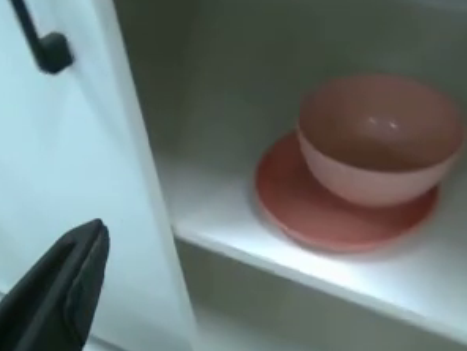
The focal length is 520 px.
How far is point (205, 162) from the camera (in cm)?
50.6
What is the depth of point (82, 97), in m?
0.354
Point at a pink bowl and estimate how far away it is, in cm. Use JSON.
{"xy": [379, 136], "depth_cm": 48.7}
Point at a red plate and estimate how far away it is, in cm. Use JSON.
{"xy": [339, 211], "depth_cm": 44.2}
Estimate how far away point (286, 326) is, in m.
0.703
